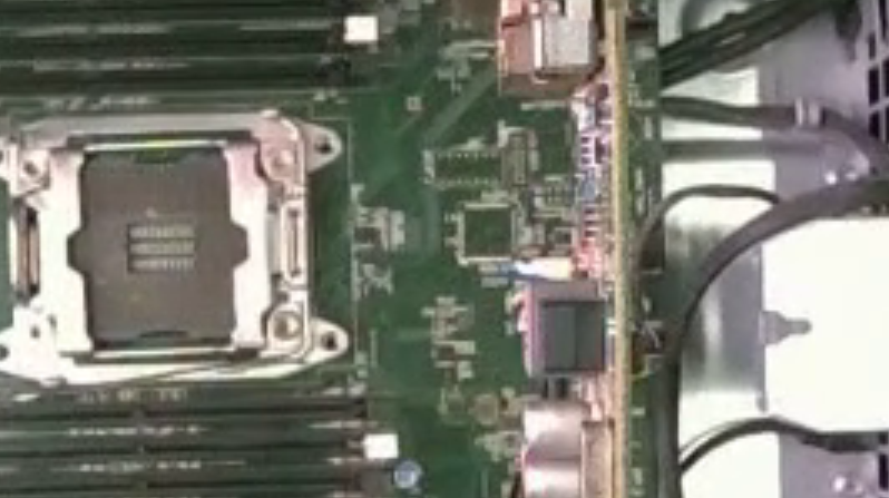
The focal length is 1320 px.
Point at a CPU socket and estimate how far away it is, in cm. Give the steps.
Pixel: (155, 222)
Opposite edges: (11, 252), (308, 242)
Apparent size = sqrt((308 - 11)^2 + (252 - 242)^2) = 297 px
Physical size: about 8.4 cm
Depth = focal length * physical size / apparent size = 1320 * 8.4 / 297 = 37.3 cm
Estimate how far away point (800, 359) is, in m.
0.300
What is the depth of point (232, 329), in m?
0.372
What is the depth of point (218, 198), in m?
0.372
